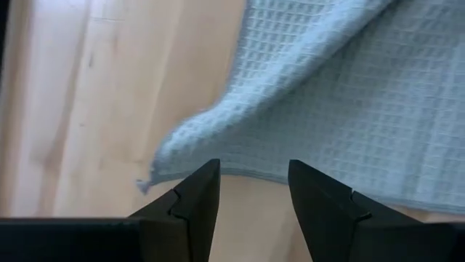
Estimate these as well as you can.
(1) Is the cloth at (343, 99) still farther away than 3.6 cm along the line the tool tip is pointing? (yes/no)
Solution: yes
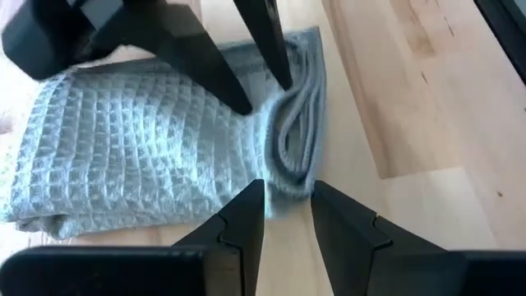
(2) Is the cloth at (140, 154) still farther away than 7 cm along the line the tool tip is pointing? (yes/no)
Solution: no
